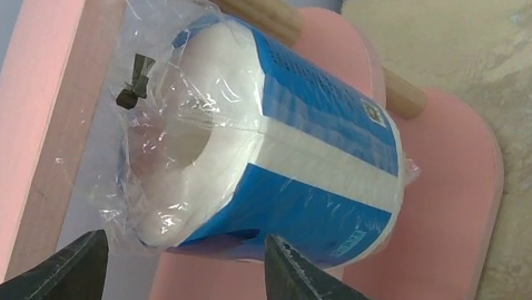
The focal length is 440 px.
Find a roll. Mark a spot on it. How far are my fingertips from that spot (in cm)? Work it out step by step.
Where the fingertips would meet: at (184, 241), depth: about 14.8 cm
Roll: at (254, 146), depth: about 15.3 cm
Ahead = object depth - fingertip depth = 15.3 - 14.8 = 0.5 cm
Right of the fingertips: about 2.4 cm
Down from the fingertips: about -3.2 cm
Total distance = sqrt(ahead^2 + right^2 + down^2) = sqrt(0.5^2 + 2.4^2 + (-3.2)^2) = 4.0 cm
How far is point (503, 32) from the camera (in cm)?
38.5
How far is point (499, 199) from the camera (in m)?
0.340
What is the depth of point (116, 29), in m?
0.161
